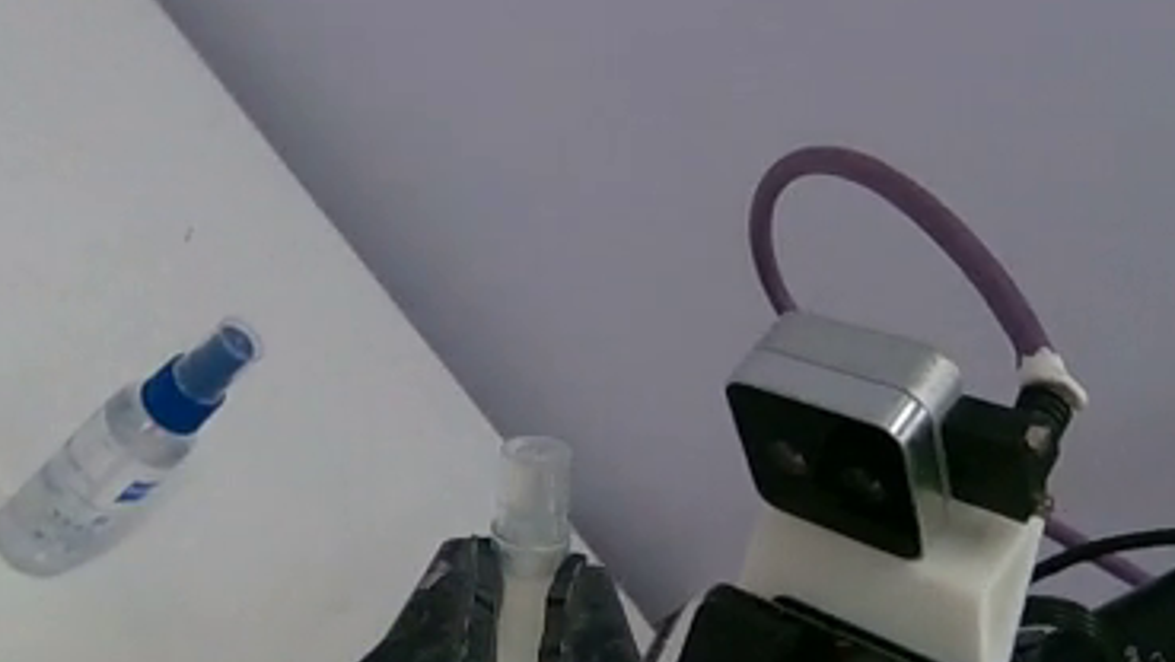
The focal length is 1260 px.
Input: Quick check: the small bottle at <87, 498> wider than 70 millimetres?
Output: no
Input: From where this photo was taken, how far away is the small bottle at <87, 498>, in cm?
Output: around 42.2 centimetres
